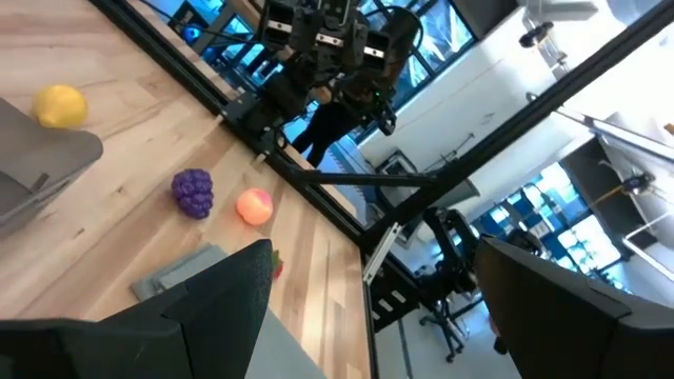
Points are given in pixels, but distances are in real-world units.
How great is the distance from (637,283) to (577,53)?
9.515 ft

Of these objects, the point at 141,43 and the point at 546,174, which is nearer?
the point at 141,43

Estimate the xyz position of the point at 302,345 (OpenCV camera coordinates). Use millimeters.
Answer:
(-48, 196, 436)

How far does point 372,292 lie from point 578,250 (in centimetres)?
459.3

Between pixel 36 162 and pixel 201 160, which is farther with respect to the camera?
pixel 201 160

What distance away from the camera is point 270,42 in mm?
471

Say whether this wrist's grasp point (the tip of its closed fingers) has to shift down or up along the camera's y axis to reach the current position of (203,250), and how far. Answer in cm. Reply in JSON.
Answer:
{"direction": "down", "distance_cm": 4.7}

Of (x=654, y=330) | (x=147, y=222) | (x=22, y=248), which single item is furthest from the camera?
(x=147, y=222)

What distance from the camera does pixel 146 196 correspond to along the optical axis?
0.393 meters

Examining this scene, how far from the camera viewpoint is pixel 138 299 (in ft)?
1.004

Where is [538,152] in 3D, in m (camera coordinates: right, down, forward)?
(2.310, -0.475, 3.948)

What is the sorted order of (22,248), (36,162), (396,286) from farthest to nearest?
1. (396,286)
2. (36,162)
3. (22,248)

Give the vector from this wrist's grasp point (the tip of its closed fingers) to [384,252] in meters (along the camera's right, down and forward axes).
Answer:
(0.088, 0.112, 0.644)

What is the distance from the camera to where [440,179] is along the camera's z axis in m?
0.727

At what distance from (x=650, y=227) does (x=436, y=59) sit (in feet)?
10.908

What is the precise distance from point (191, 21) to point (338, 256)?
2.222 metres

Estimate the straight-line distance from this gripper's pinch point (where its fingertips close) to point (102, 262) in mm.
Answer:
298

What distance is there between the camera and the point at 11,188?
11.07 inches

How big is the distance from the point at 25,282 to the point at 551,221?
16.406 feet

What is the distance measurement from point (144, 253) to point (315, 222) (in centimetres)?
38.6

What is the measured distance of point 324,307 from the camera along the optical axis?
52.9cm

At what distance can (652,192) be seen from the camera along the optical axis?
4.010m

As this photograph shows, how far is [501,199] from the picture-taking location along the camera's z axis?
13.826 ft

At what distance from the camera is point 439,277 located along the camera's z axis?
88.0 cm

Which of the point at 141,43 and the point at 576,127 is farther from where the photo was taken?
the point at 576,127

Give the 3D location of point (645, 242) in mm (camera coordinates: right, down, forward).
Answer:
(3767, 616, 4173)

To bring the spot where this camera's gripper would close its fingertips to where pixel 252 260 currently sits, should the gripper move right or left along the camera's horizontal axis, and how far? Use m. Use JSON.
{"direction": "left", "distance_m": 0.033}
